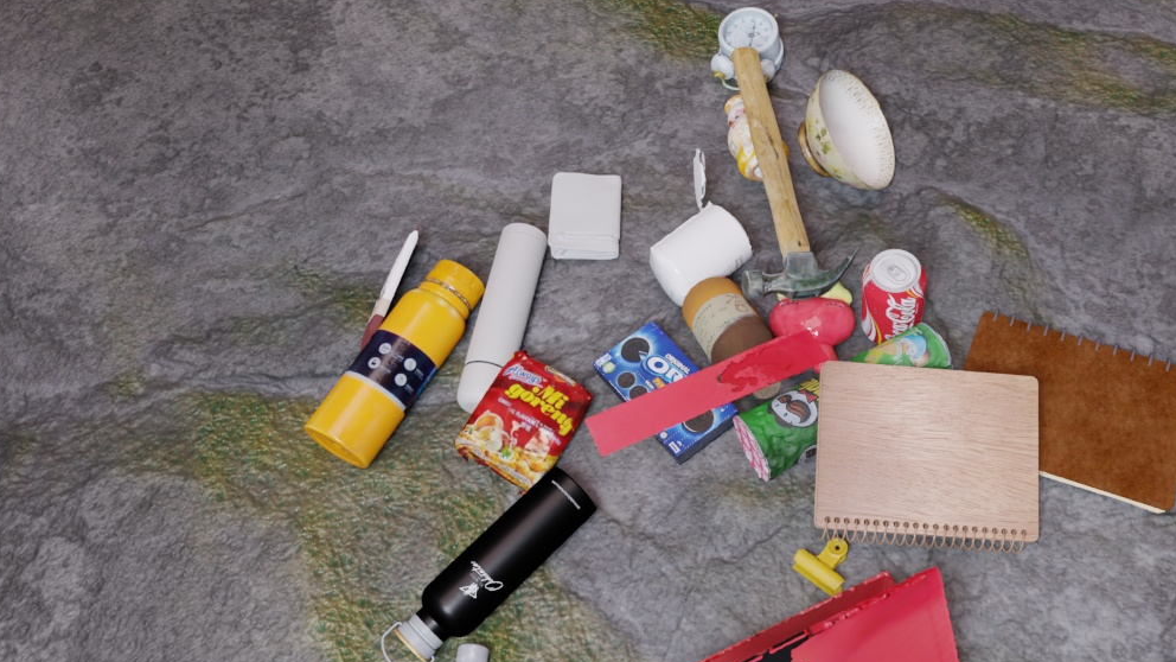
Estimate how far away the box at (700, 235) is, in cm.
120.0
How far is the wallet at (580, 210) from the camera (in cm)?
126.4
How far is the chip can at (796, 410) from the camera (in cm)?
108.7
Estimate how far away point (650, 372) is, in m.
1.122
